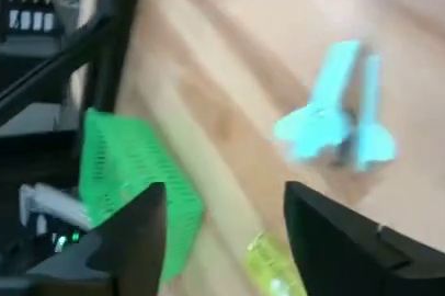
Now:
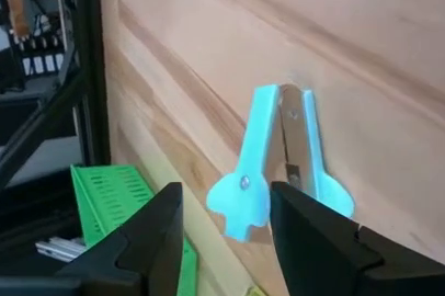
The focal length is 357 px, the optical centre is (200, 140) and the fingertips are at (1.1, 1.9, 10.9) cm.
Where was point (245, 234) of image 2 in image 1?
[316, 153]
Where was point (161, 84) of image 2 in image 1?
[205, 43]
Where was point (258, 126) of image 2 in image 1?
[334, 72]
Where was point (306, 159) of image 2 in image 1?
[360, 112]
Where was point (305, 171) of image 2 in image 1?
[358, 120]
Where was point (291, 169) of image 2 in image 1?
[351, 113]
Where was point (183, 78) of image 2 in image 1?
[235, 38]
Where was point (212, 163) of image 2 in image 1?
[248, 118]
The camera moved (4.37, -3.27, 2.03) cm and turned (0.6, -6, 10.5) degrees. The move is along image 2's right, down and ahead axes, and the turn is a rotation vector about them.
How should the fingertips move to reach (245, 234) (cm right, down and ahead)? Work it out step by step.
Same point in image 1: (316, 153)
Lens distortion: small
Corrected for the turn = (316, 153) rotated by (-0.6, 6, -10.5) degrees = (360, 132)
Parallax in x = 360 - 245 = 115 px
Pixels from centre = 360 - 200 = 160 px
Depth = (focal length * move right - pixels from centre * move ahead) / parallax = (357 * 4.37 - 160 * 2.03) / 115 = (1560.09 - 324.8) / 115 = 1235.29 / 115 = 10.7 cm
Right of the camera = (x - centre x) * depth / focal length = (245 - 200) * 10.7 / 357 = 1.3 cm
Down from the camera = (y - centre y) * depth / focal length = (234 - 140) * 10.7 / 357 = 2.8 cm
Offset = (right, down, depth) - fingertips = (1.3, 2.8, 10.7) - (1.1, 1.9, 10.9) = (0.2, 0.9, -0.2) cm
If I closed now, would that point be between the fingertips? yes
